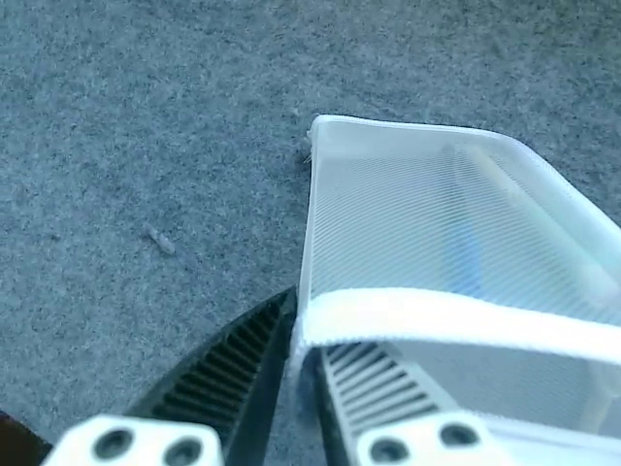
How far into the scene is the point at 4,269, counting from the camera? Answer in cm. 30.9 cm
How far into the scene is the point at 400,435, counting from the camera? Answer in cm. 7.4 cm
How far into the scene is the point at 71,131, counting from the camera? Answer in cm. 32.2 cm
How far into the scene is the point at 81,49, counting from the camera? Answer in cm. 33.3 cm
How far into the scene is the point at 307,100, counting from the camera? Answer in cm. 29.9 cm
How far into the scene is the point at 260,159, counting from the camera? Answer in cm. 29.6 cm
